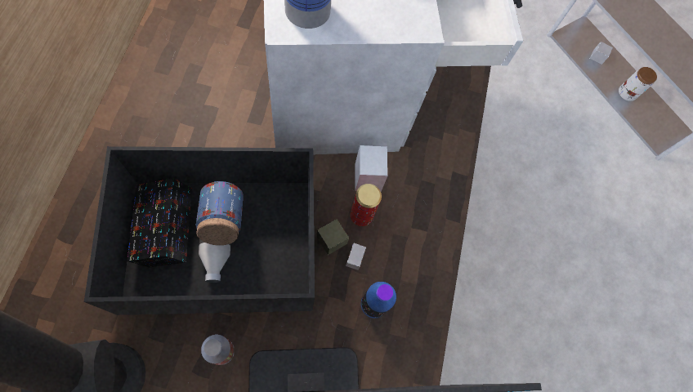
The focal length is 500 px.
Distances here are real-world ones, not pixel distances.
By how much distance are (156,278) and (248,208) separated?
24.1 centimetres

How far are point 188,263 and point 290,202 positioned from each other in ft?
0.842

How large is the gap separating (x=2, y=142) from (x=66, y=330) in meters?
0.393

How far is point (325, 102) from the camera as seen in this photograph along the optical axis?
981mm

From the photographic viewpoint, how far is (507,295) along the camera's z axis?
5.909ft

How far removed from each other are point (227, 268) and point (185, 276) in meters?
0.088

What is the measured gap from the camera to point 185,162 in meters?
1.039

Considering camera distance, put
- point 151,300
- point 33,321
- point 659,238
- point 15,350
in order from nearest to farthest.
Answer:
point 15,350
point 151,300
point 33,321
point 659,238

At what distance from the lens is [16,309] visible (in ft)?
3.336

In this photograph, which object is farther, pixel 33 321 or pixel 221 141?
pixel 221 141

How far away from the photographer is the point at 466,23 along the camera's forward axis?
95.5 centimetres

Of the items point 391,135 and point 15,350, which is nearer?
point 15,350

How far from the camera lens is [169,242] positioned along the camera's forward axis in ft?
3.276

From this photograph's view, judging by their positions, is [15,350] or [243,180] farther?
[243,180]

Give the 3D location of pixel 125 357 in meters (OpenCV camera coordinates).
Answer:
(-0.427, 0.312, 0.971)

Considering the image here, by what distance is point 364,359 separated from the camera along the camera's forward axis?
1.041m

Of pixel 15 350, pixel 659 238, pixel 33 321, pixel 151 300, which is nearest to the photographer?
pixel 15 350

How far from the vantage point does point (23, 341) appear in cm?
60.8

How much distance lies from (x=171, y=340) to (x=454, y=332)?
1038 mm

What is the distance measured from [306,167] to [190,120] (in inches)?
13.10

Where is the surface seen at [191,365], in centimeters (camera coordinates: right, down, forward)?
(-31.1, 34.0, 100.8)

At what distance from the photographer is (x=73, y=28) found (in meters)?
1.120

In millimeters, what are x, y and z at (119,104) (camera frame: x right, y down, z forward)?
(-541, -217, 1200)
